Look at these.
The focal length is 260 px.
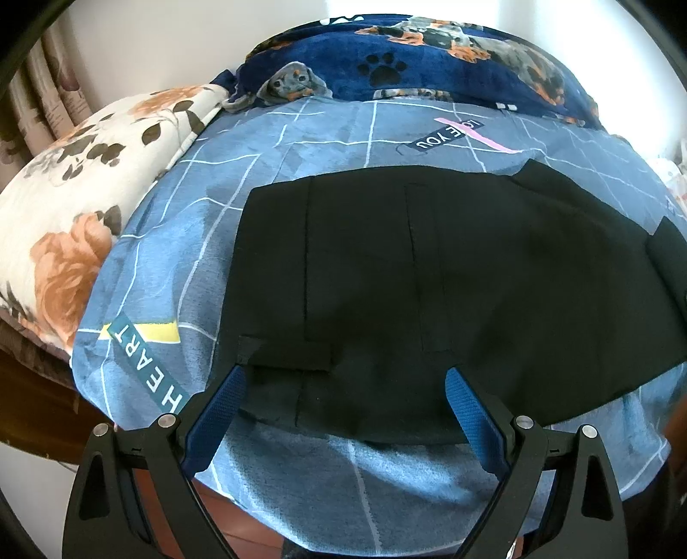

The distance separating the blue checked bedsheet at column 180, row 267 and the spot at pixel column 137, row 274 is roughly 0.100 meters.
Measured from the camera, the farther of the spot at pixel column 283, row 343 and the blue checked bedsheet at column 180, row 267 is the blue checked bedsheet at column 180, row 267.
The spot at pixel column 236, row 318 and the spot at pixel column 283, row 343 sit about 0.031 meters from each other.
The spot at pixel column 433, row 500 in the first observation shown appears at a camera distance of 0.103 meters.
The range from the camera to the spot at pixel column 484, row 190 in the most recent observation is 0.175 meters.
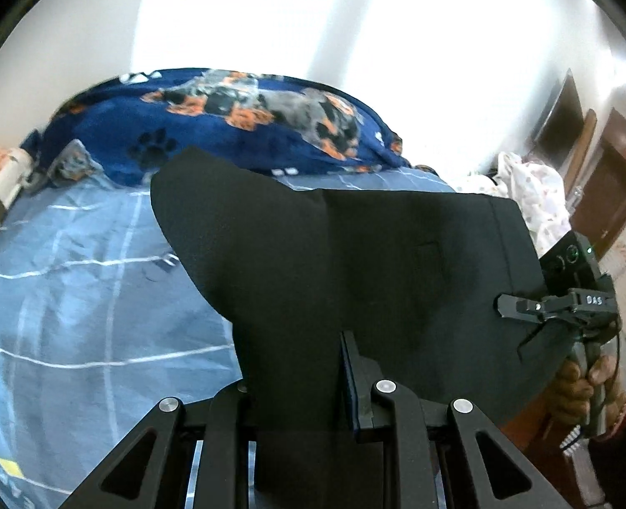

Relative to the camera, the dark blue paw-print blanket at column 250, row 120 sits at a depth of 0.380 meters.
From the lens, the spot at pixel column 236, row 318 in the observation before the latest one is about 0.135 meters away.
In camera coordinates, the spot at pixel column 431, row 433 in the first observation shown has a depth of 0.111 meters.
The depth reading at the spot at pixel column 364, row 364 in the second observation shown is 0.093 meters.
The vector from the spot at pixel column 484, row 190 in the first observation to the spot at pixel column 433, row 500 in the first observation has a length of 0.213 meters.
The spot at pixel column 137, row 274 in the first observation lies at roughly 0.217 meters from the camera.
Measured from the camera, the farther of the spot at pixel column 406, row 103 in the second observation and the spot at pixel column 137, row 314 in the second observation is the spot at pixel column 406, row 103 in the second observation.
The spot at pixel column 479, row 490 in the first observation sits 0.098 meters from the camera.
